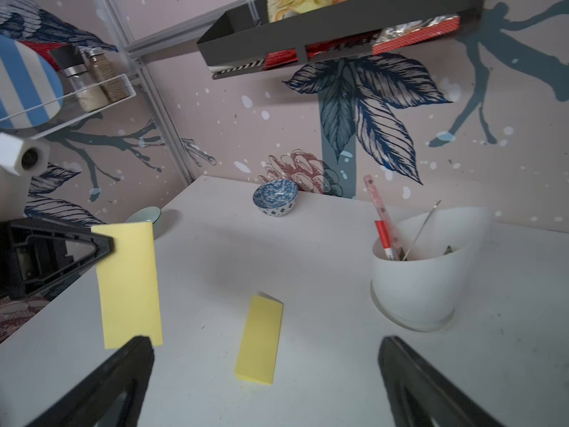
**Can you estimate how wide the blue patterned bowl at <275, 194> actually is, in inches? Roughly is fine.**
5 inches

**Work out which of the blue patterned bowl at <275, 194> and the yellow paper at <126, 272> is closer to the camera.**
The yellow paper

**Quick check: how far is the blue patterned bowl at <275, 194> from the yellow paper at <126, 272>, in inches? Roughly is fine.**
19 inches

